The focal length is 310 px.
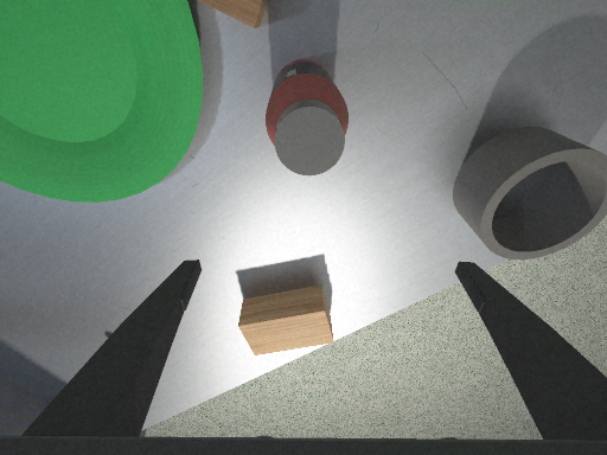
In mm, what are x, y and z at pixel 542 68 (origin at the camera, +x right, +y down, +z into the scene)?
(164, -110, 211)

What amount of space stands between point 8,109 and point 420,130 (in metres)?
0.294

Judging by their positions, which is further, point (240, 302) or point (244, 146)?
point (240, 302)

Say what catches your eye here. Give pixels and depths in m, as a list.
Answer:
- plate [96,95]: 0.209 m
- block [286,320]: 0.301 m
- bottle [306,120]: 0.125 m

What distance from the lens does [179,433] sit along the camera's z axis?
221.9cm

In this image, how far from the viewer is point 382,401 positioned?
2.033 metres

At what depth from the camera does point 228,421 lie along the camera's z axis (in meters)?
2.136

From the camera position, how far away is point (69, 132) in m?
0.223

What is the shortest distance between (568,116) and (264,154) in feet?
0.757

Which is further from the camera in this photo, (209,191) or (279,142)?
(209,191)

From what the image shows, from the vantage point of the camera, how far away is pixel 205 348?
38.1 cm

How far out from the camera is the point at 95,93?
0.683 ft

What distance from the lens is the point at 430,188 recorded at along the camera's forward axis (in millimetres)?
262

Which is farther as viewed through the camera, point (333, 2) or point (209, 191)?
point (209, 191)

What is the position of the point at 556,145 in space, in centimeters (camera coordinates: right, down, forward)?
(16.6, -5.4, 20.1)

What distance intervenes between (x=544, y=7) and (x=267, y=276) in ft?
0.960

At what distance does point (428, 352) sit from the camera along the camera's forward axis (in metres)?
1.733

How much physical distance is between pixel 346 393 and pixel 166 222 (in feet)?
6.716
